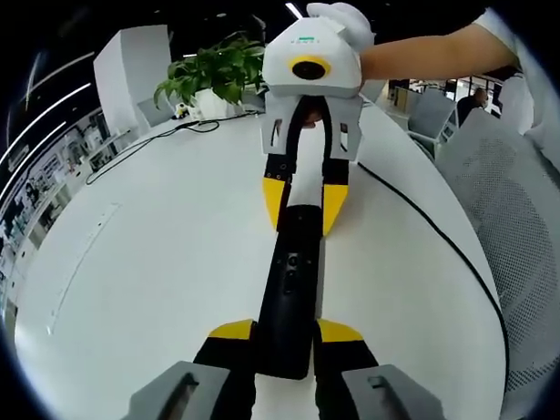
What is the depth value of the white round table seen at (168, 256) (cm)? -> 18.3 cm
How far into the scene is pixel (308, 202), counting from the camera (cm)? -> 22.3 cm
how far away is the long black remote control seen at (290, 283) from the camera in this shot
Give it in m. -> 0.128 m
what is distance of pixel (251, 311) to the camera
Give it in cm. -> 13.4 cm
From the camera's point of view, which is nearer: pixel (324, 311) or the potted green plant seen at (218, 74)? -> Pixel (324, 311)
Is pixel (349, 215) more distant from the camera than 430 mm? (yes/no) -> No
